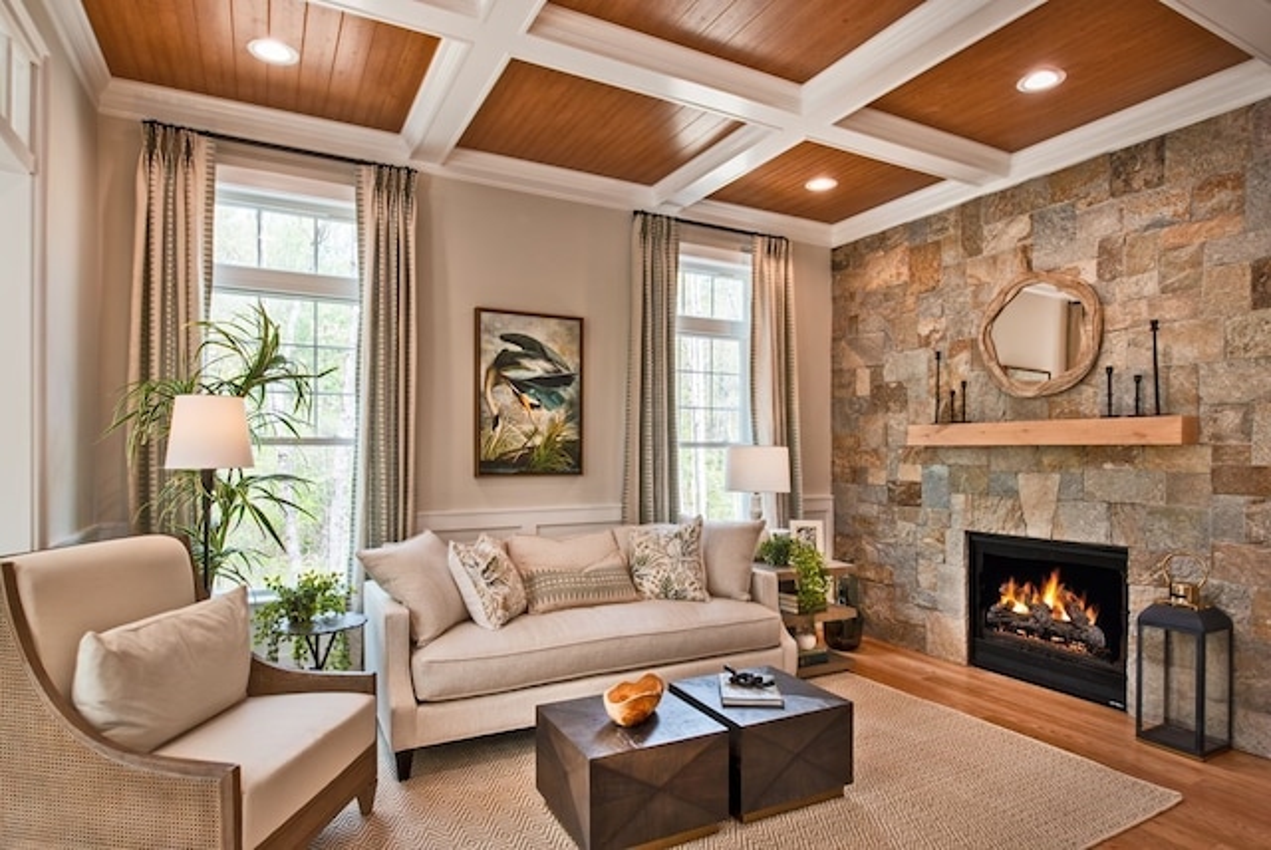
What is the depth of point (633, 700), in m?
2.506
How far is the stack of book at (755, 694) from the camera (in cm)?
270.3
